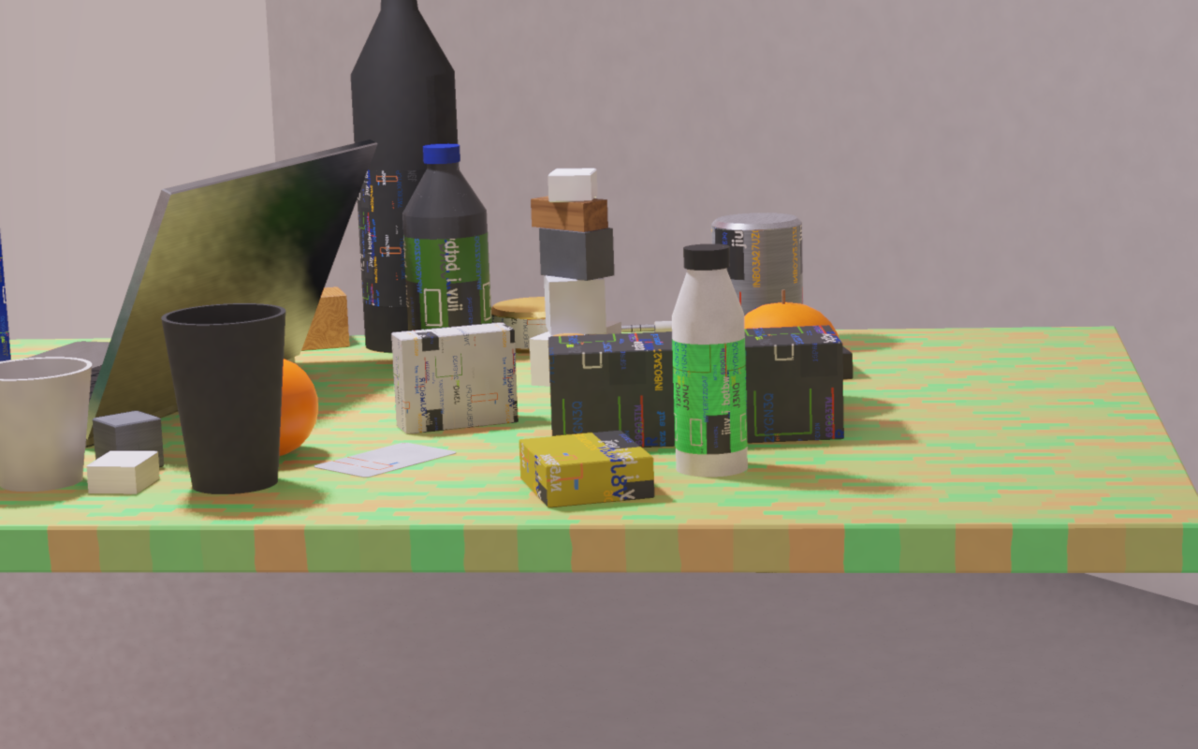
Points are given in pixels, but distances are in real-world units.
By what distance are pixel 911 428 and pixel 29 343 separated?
858mm

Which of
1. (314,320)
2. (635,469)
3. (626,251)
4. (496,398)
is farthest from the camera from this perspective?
(626,251)

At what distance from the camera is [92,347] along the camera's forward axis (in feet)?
6.648

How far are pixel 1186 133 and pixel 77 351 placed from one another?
2.519 meters

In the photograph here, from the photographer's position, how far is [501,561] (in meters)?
1.458

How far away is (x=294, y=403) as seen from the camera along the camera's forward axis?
162.6 cm

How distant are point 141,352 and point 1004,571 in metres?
0.653

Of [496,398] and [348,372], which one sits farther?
[348,372]

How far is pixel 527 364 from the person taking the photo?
6.396 ft

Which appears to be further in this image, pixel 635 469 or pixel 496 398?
pixel 496 398

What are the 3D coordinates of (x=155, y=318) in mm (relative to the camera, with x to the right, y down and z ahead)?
(-317, -40, 1705)

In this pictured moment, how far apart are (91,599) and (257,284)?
2738 millimetres

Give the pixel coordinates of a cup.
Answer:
(228,392)

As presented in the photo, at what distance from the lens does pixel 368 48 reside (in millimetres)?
1989

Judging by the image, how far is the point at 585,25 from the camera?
5440mm

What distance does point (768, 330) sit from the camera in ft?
5.530

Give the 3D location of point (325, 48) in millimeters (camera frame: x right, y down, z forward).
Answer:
(-740, -882, 6449)

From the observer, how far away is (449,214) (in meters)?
1.922
